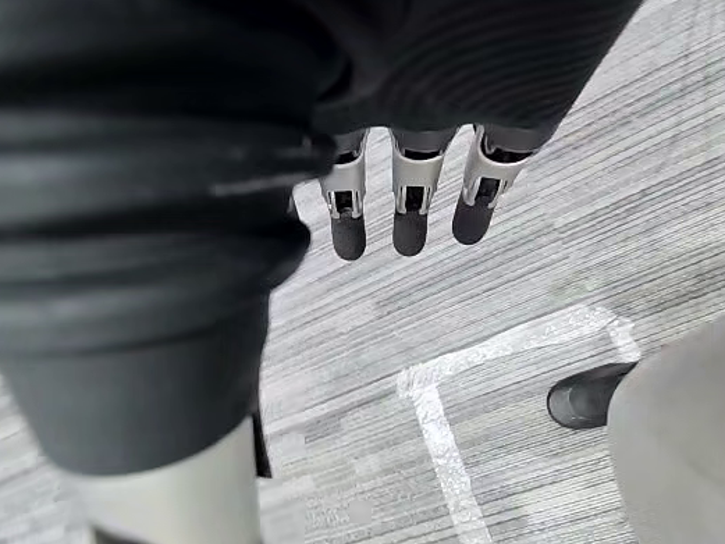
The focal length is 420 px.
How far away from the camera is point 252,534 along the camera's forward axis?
0.250 ft

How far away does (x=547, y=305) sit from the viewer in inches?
21.08

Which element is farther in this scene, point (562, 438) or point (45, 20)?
point (562, 438)

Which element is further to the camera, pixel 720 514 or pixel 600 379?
pixel 600 379

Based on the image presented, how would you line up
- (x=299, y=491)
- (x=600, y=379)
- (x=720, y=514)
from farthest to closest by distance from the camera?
(x=299, y=491)
(x=600, y=379)
(x=720, y=514)

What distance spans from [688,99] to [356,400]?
1.959ft

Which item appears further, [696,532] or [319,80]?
[696,532]

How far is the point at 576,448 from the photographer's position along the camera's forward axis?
50.0 cm

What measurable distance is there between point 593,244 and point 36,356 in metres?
0.583

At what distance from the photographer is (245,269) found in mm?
56

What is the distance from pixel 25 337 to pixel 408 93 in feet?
0.202

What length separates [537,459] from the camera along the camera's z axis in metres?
0.515

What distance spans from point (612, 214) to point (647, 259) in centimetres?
6.9

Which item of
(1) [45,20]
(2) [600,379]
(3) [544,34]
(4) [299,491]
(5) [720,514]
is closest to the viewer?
(1) [45,20]

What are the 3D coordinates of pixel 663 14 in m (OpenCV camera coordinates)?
(0.400, -0.343, 0.538)

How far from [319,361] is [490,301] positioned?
0.278m

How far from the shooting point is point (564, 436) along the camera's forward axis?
0.507 meters

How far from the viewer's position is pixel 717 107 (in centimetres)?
49.8

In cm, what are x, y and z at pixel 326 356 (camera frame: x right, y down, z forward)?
(-5.6, 13.3, 65.3)

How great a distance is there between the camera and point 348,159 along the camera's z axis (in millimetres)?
130

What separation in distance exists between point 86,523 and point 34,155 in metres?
1.037

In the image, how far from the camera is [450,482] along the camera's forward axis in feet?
1.818

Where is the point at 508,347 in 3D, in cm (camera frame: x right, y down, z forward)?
(19.3, 10.0, 54.7)
